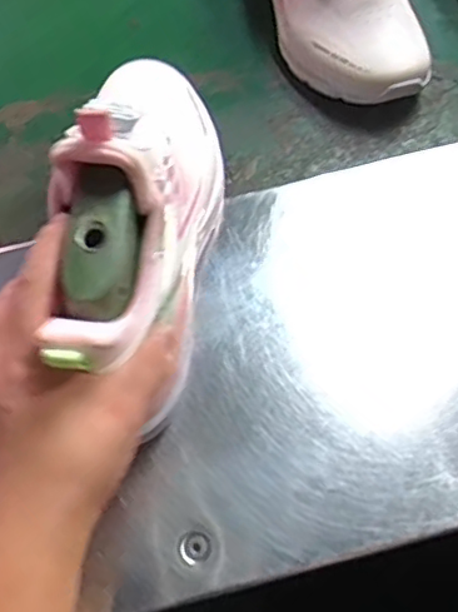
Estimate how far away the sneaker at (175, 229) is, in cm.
41.5
